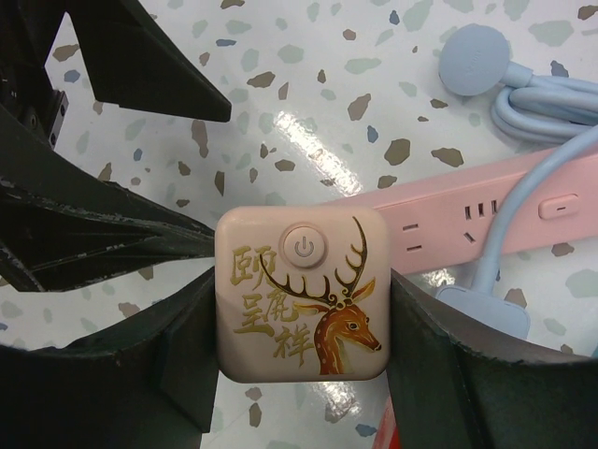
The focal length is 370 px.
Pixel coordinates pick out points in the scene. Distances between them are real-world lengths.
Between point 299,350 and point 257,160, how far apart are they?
166mm

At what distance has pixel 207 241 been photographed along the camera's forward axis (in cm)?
16.8

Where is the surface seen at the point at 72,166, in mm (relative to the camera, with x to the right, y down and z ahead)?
(-76, -21, 119)

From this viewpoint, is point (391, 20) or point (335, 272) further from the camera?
point (391, 20)

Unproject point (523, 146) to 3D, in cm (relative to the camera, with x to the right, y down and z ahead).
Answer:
(13.0, -5.0, 21.7)

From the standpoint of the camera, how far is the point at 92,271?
158 millimetres

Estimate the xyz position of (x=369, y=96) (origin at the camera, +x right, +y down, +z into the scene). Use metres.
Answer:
(0.042, -0.088, 0.243)

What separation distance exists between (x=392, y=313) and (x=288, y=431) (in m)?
0.14

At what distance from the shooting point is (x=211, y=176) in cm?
25.8

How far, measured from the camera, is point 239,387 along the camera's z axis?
229 mm

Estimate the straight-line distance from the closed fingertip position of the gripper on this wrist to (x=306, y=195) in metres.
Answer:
0.10

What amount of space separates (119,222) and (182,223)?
2.8cm

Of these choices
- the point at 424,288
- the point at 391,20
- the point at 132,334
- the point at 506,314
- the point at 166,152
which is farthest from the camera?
the point at 166,152

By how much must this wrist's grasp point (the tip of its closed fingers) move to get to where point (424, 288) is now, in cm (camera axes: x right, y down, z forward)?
(7.1, 1.6, 6.6)

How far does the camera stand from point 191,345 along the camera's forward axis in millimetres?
98

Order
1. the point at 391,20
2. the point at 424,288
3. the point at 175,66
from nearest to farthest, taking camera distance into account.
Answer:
the point at 175,66, the point at 424,288, the point at 391,20

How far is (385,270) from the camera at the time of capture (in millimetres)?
116

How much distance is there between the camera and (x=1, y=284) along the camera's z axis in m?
0.28

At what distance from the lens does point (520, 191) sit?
16.9cm

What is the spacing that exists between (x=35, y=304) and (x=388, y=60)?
1.014 ft

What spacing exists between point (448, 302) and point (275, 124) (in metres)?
0.16

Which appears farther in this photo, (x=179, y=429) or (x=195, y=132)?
(x=195, y=132)

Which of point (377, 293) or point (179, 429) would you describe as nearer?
point (179, 429)

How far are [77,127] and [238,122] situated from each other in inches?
5.49

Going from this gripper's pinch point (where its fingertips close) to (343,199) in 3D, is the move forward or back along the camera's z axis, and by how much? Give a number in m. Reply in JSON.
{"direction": "forward", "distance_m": 0.063}

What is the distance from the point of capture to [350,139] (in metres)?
0.24

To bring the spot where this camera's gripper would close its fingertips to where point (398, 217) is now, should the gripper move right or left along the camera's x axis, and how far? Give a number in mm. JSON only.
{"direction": "right", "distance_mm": 48}
